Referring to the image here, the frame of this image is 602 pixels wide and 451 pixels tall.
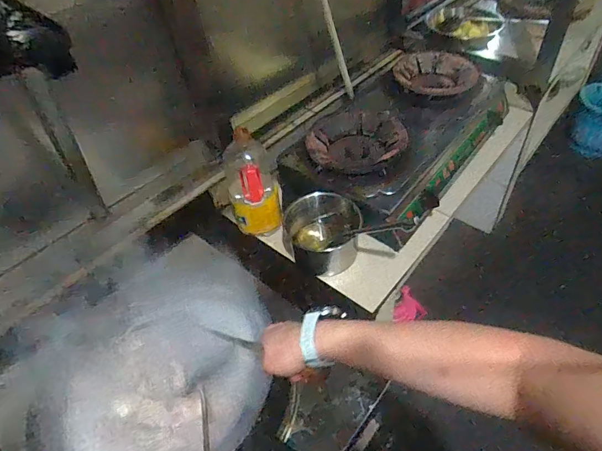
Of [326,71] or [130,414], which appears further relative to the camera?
[326,71]

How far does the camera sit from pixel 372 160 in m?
0.954

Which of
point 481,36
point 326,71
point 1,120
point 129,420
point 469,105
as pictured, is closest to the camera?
point 129,420

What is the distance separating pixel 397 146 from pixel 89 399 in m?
0.785

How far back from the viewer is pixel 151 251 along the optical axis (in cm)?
98.3

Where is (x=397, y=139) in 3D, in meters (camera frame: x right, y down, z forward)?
(0.249, -0.220, 0.983)

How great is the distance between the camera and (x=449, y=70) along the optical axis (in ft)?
3.772

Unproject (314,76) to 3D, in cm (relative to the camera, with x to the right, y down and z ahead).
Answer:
(4.4, -44.2, 116.7)

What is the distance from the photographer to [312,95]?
3.931 ft

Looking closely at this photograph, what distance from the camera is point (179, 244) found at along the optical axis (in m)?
1.011

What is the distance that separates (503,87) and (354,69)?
495mm

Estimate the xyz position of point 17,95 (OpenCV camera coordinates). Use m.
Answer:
(-0.565, -0.264, 0.869)

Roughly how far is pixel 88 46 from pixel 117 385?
0.700 meters

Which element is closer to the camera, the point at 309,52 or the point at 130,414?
the point at 130,414

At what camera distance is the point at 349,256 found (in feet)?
3.038

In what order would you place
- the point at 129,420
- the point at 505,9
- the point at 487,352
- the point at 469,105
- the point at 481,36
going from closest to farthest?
the point at 487,352, the point at 129,420, the point at 469,105, the point at 481,36, the point at 505,9

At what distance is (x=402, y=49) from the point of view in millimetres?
1393

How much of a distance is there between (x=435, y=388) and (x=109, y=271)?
831mm

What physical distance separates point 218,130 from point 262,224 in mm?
328

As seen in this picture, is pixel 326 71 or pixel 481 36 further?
pixel 481 36

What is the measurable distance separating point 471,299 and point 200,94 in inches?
41.64

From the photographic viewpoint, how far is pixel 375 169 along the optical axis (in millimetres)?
919

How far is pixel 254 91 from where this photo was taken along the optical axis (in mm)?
1104
